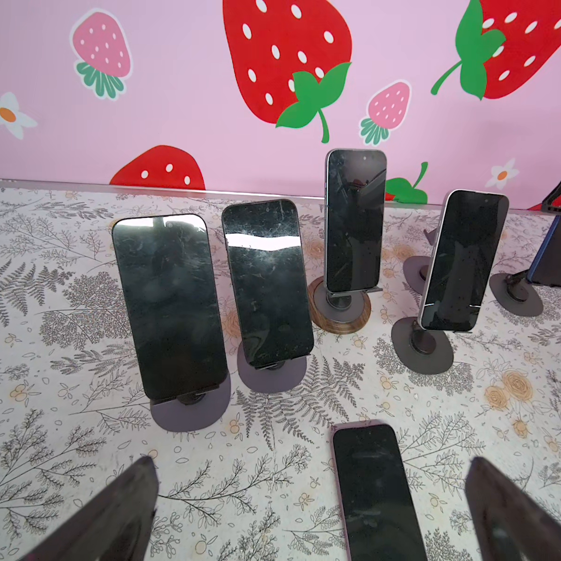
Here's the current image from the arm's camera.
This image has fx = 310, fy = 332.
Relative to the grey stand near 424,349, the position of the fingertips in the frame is lower.
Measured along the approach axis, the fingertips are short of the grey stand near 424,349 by 27.6 centimetres.
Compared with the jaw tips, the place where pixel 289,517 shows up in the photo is lower.
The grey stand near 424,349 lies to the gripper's right.
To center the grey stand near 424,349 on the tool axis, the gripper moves 15.0 centimetres right and 15.8 centimetres down.
